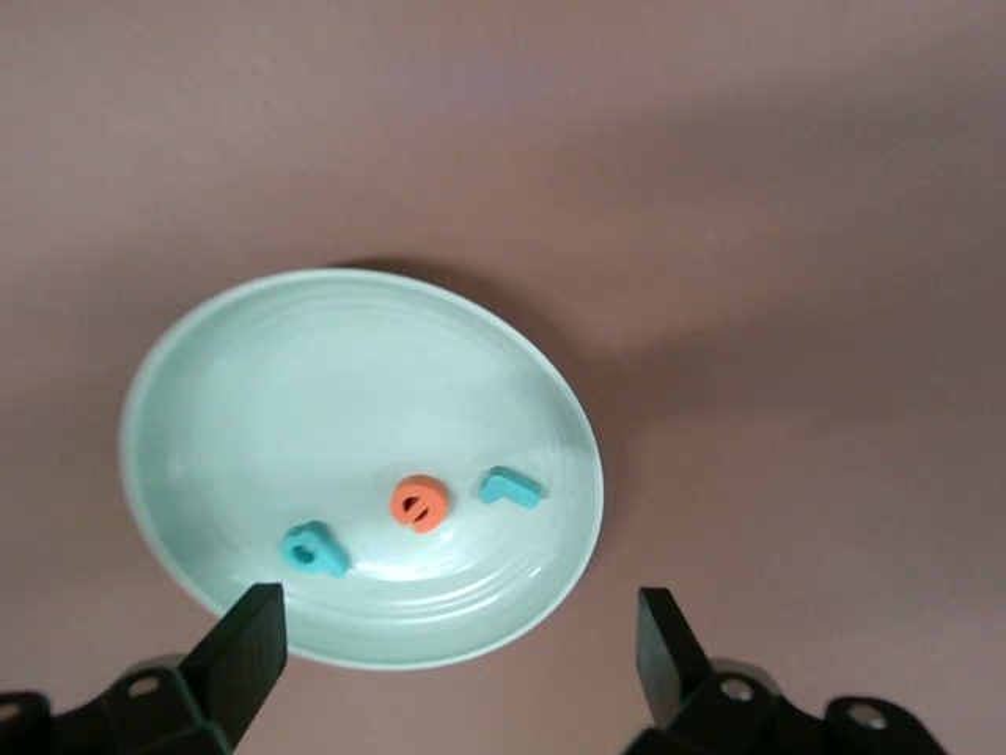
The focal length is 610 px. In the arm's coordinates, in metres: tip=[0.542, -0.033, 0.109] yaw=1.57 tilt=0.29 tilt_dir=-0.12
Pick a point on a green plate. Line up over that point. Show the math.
Green plate: pixel (363, 315)
Going straight down, the gripper lands at: (487, 425)
Error right in the picture: about -0.047 m
Error up in the picture: about 0.050 m
Picture right, in the arm's axes = (cos(yaw), sin(yaw)) = (cos(1.57), sin(1.57)) = (0.001, 1.000)
Picture up, in the arm's axes = (-sin(yaw), cos(yaw)) = (-1.000, 0.001)
Move = error right * picture right + error up * picture up = -0.047 * (0.001, 1.000) + 0.050 * (-1.000, 0.001) = (-0.050, -0.047) m
Target = tip + move = (0.542, -0.033) + (-0.050, -0.047) = (0.492, -0.080) m
Distance to move = sqrt((-0.050)^2 + (-0.047)^2) = 0.069 m
Lined up before moving (within 0.02 m)? 0.069 >= 0.02, so no
